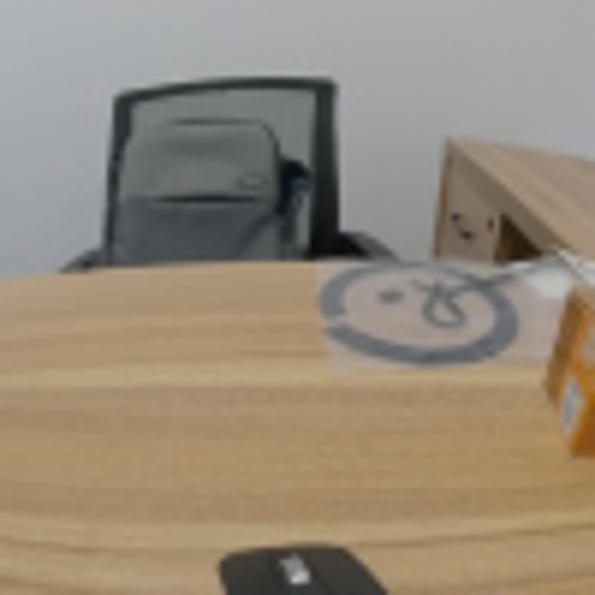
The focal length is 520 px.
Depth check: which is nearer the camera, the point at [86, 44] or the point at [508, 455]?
the point at [508, 455]

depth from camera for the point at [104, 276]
477 millimetres

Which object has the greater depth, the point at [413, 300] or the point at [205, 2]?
the point at [205, 2]

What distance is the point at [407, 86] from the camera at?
1407 millimetres

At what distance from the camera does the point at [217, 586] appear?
193 millimetres

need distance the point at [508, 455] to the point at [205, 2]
1475 millimetres

